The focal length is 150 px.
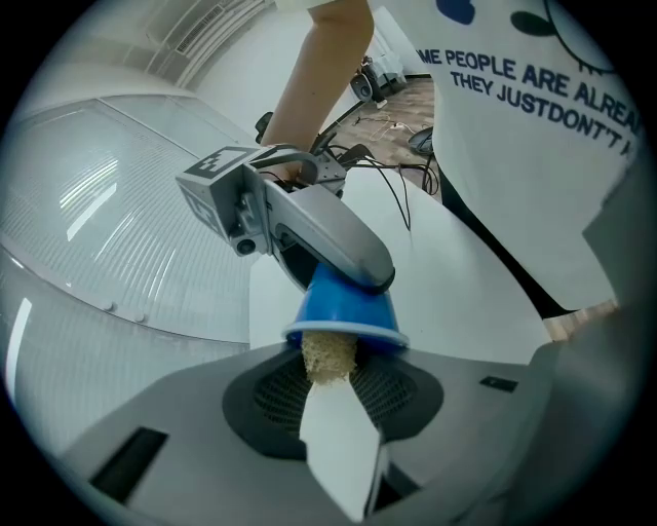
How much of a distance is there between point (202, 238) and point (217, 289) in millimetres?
240

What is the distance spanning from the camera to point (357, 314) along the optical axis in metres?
0.066

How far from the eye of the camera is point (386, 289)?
73mm

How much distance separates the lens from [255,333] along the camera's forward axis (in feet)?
1.553

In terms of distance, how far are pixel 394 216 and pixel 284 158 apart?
23.5 cm

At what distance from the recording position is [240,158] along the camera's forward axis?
95 mm

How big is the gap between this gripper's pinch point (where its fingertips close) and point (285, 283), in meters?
0.351

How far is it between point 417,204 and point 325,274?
0.254 meters

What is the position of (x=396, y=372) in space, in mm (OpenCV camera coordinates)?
(33, 53, 60)

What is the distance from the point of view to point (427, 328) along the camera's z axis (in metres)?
0.175

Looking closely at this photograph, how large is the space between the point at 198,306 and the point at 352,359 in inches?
20.47

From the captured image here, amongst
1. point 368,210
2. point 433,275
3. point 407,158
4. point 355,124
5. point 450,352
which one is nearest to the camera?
point 450,352

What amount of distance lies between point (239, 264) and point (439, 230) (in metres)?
0.697

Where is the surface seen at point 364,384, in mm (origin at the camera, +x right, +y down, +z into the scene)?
(26, 83, 85)

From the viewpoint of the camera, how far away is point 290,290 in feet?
1.353

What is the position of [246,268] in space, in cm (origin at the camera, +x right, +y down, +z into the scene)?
(-35.1, 3.8, 64.0)

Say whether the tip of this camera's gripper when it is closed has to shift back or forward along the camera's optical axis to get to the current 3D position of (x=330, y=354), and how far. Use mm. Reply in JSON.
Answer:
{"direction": "back", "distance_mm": 23}

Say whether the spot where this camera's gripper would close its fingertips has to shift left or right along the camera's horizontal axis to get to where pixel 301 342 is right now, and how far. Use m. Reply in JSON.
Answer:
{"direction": "left", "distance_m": 0.025}

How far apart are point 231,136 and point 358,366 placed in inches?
95.30

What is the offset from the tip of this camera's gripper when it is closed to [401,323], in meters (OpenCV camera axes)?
(0.101, 0.038, 0.091)

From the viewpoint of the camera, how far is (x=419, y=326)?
18.3 centimetres

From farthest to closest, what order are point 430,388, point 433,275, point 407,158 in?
point 407,158, point 433,275, point 430,388

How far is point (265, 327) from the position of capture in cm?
43.6

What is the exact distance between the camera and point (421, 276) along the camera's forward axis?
0.673 feet

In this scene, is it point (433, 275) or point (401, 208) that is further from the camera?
point (401, 208)

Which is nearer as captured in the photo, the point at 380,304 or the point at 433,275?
the point at 380,304

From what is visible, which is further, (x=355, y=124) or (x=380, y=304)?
(x=355, y=124)
